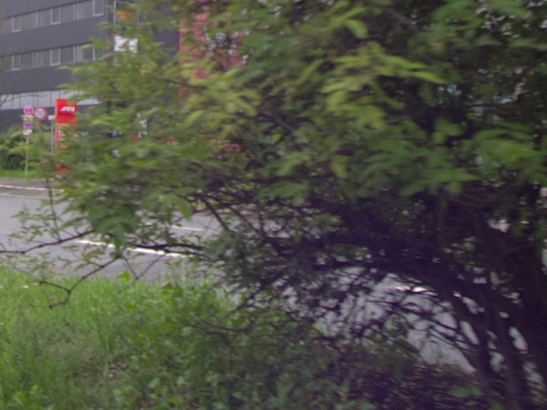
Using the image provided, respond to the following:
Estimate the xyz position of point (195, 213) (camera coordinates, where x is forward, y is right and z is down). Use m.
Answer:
(17.06, -1.90, 0.18)

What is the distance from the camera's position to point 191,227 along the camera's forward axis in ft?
43.9

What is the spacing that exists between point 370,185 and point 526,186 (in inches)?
772

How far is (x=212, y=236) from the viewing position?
1221 centimetres

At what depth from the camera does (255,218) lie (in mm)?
15757

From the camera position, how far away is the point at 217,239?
11.8 m

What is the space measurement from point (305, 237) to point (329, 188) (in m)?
9.32

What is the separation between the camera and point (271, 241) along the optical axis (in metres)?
11.8

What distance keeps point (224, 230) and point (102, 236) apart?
2538 millimetres

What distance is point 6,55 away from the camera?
36.4m

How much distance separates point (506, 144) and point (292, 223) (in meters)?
12.7

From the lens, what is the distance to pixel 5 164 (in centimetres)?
3453

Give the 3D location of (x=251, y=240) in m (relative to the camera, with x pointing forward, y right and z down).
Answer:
(11.89, -0.40, 0.56)

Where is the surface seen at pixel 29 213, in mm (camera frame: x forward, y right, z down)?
(15786, -5522, 194)

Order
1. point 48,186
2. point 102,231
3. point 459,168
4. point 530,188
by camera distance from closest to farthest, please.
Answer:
1. point 530,188
2. point 459,168
3. point 102,231
4. point 48,186

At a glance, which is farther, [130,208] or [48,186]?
[48,186]

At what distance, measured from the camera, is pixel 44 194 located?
23.1 m

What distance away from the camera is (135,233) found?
12.2m

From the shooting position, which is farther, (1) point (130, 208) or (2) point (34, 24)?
(2) point (34, 24)

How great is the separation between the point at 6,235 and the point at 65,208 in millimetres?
6223

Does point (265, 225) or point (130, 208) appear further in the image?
point (130, 208)

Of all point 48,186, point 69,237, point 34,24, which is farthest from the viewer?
point 34,24

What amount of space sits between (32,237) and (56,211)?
5.49m
